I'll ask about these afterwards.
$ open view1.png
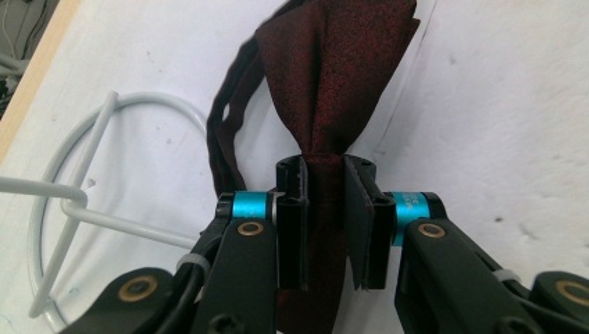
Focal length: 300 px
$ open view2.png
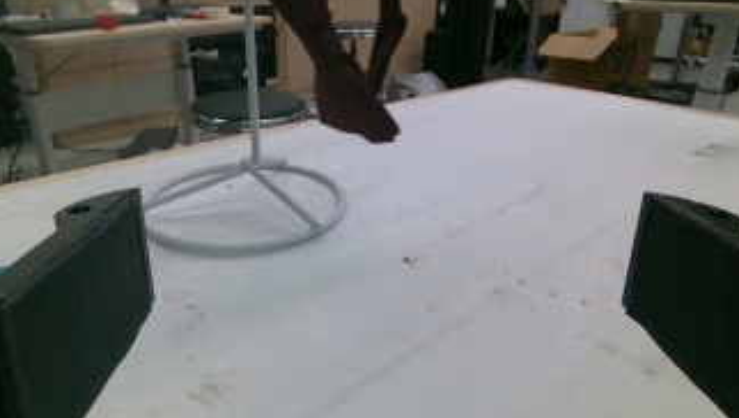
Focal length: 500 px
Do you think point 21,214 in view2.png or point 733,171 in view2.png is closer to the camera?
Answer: point 21,214 in view2.png
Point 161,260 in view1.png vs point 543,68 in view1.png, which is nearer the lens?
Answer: point 543,68 in view1.png
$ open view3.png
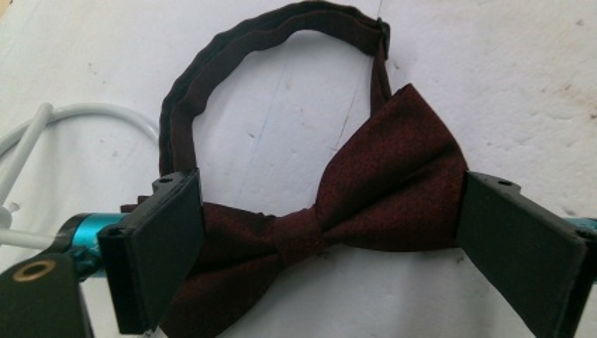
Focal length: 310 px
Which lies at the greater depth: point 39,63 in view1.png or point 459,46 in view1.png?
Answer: point 39,63 in view1.png
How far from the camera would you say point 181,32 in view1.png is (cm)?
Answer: 17.7 cm
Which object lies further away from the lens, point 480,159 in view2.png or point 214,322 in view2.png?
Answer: point 480,159 in view2.png
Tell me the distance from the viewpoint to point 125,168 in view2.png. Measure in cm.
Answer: 38.7 cm
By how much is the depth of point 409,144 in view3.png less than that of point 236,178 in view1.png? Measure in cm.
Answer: 4.3 cm
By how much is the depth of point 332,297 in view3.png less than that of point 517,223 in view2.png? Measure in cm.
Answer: 20.9 cm
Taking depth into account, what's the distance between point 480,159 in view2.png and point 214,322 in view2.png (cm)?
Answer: 27.5 cm
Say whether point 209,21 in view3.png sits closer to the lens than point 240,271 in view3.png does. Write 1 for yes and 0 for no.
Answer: 0
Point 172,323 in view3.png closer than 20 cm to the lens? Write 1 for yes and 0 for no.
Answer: 1
